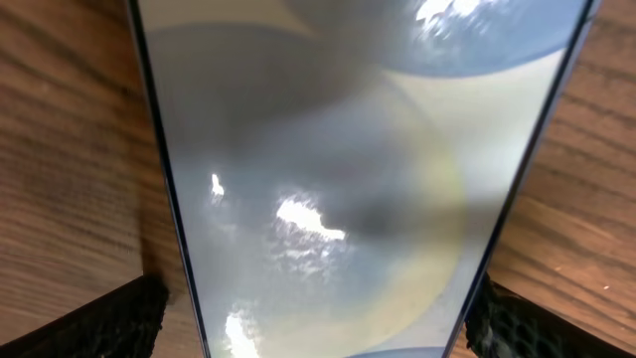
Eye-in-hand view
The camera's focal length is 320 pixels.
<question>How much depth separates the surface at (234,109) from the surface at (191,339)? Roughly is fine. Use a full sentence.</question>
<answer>From the camera, the surface at (191,339) is more distant than the surface at (234,109) by 4 cm.</answer>
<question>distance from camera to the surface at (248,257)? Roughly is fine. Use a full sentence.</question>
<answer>The surface at (248,257) is at a depth of 9 cm.</answer>
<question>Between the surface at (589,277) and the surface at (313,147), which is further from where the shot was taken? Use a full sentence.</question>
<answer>In terms of distance to the camera, between the surface at (313,147) and the surface at (589,277) the larger belongs to the surface at (589,277).</answer>
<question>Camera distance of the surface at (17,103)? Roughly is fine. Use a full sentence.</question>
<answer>Looking through the camera, the surface at (17,103) is about 7 cm away.</answer>
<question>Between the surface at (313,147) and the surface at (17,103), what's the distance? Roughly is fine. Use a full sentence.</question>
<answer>Taking depth into account, the surface at (313,147) and the surface at (17,103) are 6 cm apart.</answer>
